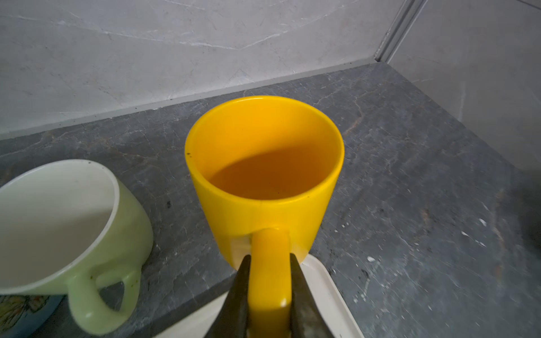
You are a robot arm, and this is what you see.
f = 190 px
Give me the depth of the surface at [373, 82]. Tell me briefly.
18.2 inches or so.
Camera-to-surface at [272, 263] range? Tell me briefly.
2.8 inches or so.
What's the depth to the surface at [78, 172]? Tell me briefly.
The depth is 5.9 inches.
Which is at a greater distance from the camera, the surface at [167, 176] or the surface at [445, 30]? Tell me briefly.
The surface at [445, 30] is farther.
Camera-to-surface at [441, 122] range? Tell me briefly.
Its depth is about 16.3 inches.
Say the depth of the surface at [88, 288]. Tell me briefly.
4.6 inches or so.
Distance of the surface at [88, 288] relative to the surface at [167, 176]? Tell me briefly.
Close to 6.2 inches.
